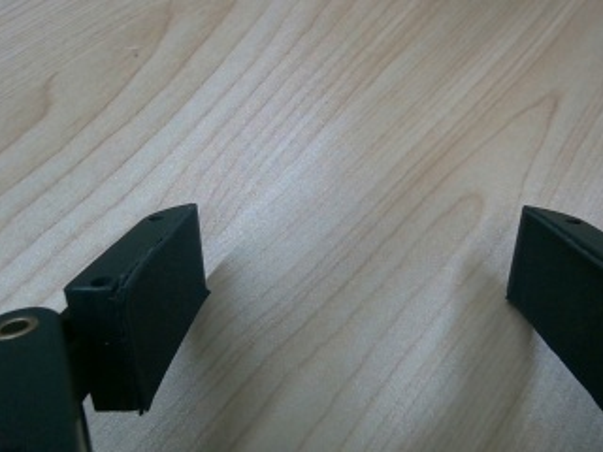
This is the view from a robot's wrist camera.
Depth estimate for the table at (x=321, y=121), please.
A: 7.2cm
B: 4.0cm
C: 12.7cm
C
Depth estimate for the spot at pixel (x=59, y=381), please.
A: 11.1cm
B: 23.9cm
C: 5.1cm
D: 2.4cm
C
Depth estimate for the spot at pixel (x=541, y=72), please.
A: 13.2cm
B: 6.9cm
C: 3.6cm
D: 1.8cm
A
Depth estimate for the spot at pixel (x=385, y=21), please.
A: 4.7cm
B: 14.6cm
C: 8.3cm
D: 2.7cm
B
Depth estimate for the spot at pixel (x=159, y=417), please.
A: 2.8cm
B: 5.1cm
C: 9.3cm
D: 17.1cm
C
